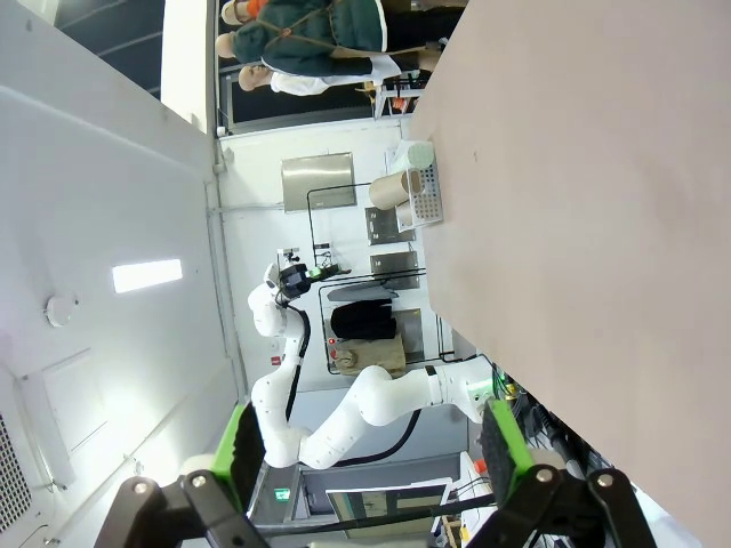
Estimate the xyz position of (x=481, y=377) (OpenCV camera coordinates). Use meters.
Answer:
(0.305, 0.238, 1.075)

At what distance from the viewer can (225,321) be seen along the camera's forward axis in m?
4.256

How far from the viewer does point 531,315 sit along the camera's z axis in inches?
20.49

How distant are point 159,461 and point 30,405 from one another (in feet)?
4.292

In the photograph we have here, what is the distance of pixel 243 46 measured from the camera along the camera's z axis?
1693 mm

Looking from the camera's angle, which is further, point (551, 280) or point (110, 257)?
point (110, 257)

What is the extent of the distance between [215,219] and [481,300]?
12.829ft

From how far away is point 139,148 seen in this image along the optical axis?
8.295 ft

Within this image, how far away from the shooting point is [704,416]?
0.210 metres

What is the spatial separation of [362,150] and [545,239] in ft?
13.024

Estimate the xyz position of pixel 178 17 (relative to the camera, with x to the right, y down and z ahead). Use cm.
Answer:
(-217.7, -312.0, 366.3)

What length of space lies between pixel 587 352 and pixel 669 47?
11.75 inches

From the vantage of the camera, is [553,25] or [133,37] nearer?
[553,25]

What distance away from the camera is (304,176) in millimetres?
4201

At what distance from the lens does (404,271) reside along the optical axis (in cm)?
433.2

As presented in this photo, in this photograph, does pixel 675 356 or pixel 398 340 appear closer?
pixel 675 356

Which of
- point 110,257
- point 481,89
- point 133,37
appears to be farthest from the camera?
point 133,37

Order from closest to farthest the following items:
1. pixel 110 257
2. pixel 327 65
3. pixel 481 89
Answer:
pixel 481 89
pixel 327 65
pixel 110 257

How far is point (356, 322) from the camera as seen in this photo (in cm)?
427.3

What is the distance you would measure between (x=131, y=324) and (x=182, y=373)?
0.833 metres

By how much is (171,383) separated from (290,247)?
6.474 ft

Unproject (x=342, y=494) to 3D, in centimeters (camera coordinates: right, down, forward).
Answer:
(-7.5, 58.4, 107.7)

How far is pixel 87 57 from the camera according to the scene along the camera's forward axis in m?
1.717
